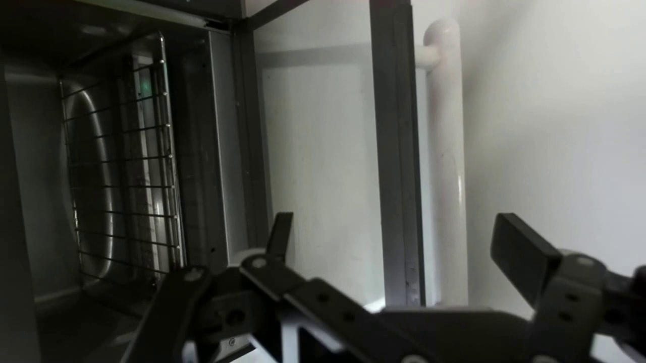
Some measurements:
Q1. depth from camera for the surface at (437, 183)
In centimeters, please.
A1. In camera coordinates, the surface at (437, 183) has a depth of 22.5 centimeters.

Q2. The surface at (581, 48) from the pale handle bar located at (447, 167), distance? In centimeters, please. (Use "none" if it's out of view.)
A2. The surface at (581, 48) and the pale handle bar located at (447, 167) are 9.8 centimeters apart.

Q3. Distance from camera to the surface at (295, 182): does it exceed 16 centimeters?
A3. yes

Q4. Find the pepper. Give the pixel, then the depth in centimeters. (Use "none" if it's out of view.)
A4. none

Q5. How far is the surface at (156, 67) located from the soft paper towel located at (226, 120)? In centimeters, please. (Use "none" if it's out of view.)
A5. none

